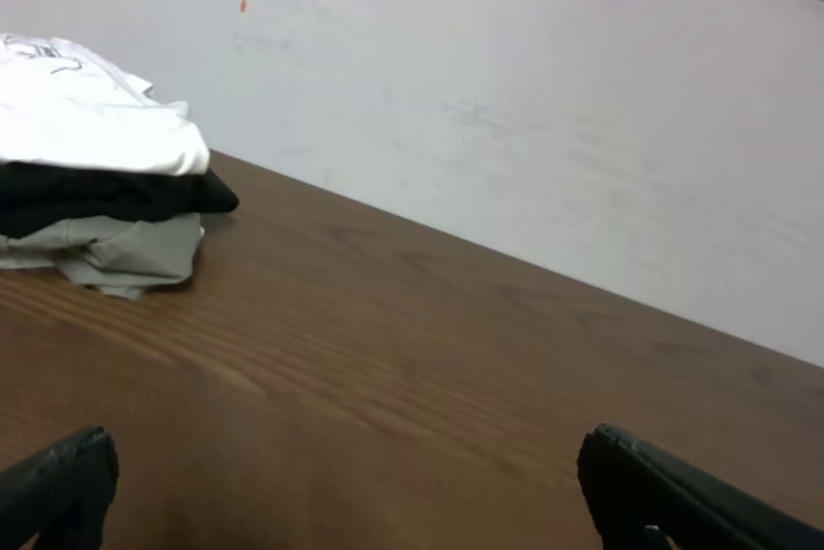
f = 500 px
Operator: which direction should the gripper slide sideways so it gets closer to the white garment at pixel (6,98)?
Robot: left
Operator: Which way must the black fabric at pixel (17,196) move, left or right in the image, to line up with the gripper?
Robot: right
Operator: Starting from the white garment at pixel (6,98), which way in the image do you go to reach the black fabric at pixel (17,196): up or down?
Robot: down
